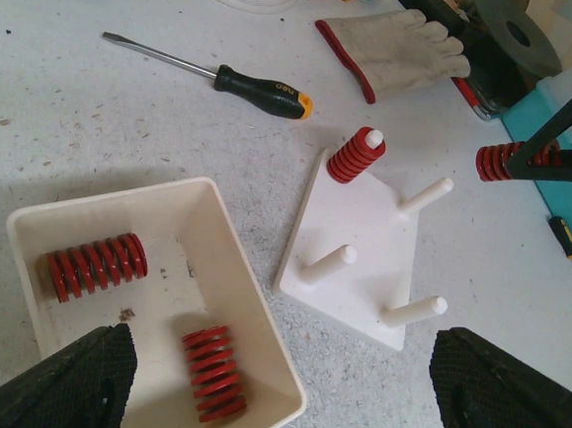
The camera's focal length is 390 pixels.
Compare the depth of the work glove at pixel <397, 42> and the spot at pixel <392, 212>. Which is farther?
The work glove at pixel <397, 42>
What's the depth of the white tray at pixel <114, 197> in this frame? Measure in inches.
Around 8.2 inches
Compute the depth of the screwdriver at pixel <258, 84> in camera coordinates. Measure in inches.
Around 14.3 inches
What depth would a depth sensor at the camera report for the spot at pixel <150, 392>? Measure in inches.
Around 9.2 inches
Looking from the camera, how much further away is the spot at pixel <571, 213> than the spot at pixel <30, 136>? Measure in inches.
Around 10.5 inches
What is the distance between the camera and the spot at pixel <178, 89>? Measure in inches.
Around 13.7 inches
